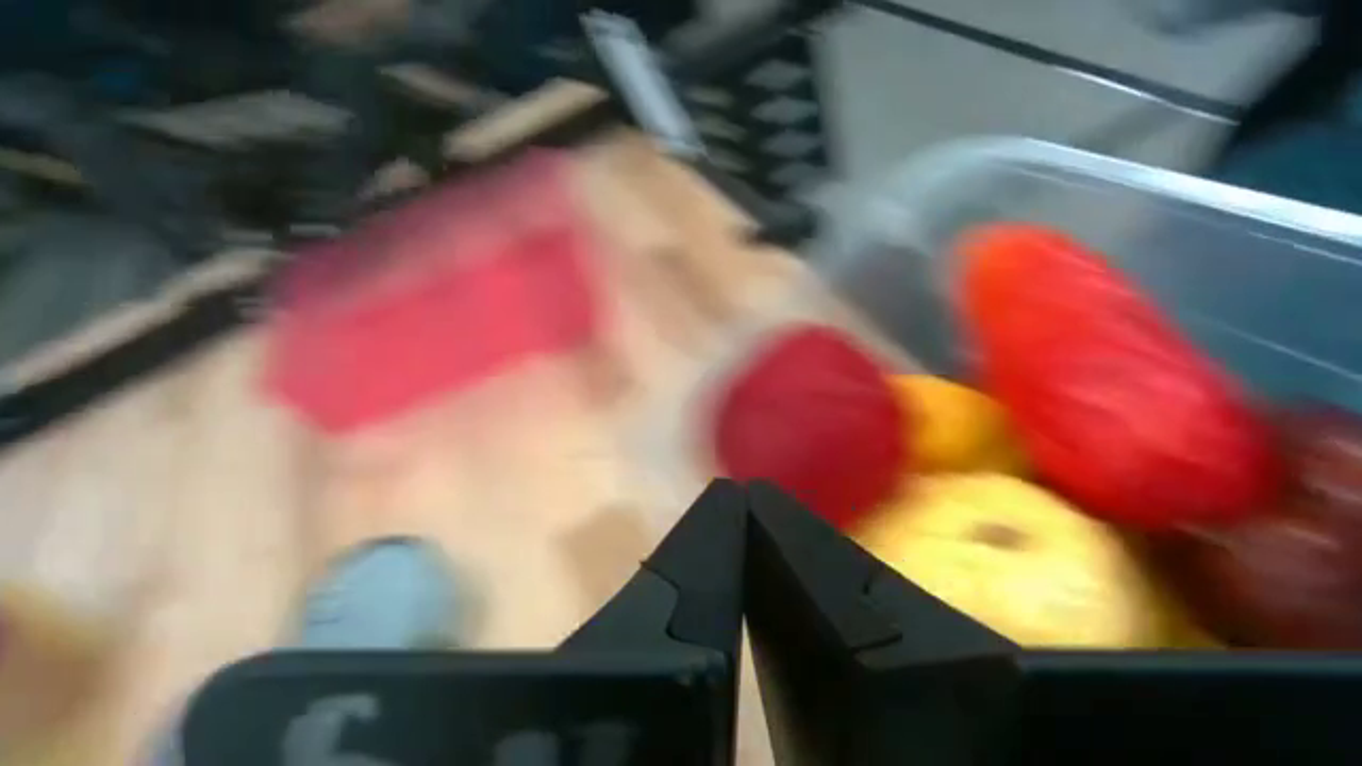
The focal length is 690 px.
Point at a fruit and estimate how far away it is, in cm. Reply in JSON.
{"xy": [1141, 428], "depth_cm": 17.4}
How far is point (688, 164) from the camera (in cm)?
63.8
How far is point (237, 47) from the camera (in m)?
0.268
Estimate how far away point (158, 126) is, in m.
0.262
